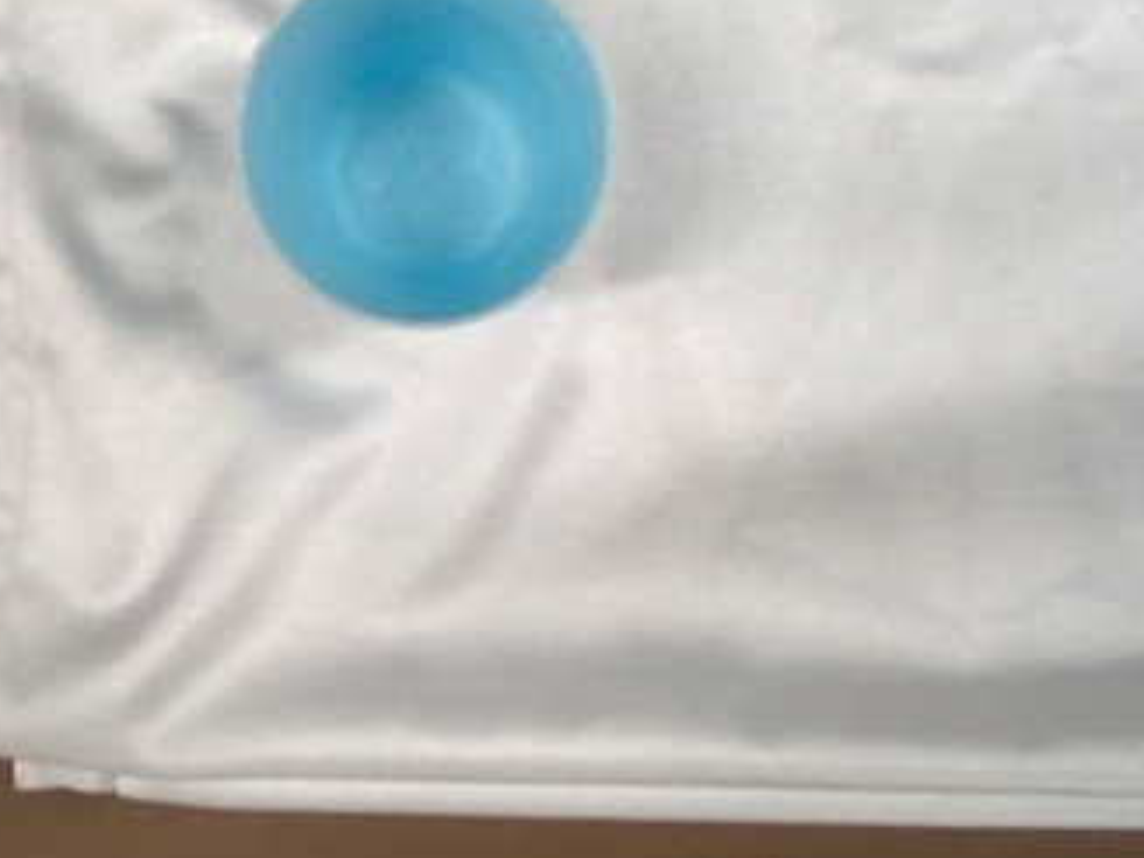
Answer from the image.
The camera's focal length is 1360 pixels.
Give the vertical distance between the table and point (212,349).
0 millimeters
